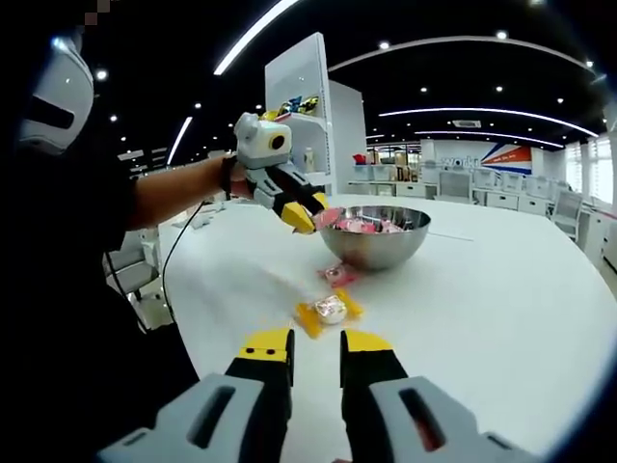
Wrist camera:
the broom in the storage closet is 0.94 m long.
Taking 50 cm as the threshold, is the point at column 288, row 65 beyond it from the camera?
Yep.
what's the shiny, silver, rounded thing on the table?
a metal bowl
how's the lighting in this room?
bright, with ceiling lights on
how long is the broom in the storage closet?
0.94 m
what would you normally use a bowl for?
it's normally used to hold or mix food.
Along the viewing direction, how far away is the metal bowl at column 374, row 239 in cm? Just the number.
26
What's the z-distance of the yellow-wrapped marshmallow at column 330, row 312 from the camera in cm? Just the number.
22
